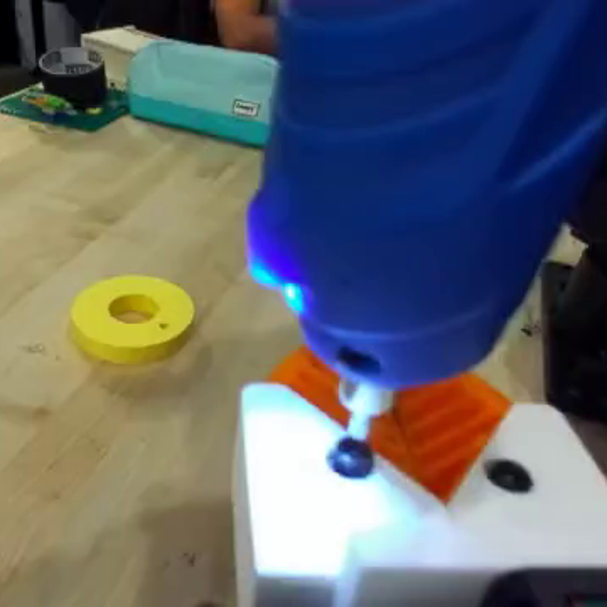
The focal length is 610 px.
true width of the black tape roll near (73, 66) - 81 millimetres
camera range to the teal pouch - 771 millimetres
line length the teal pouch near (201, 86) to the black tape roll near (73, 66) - 181 millimetres
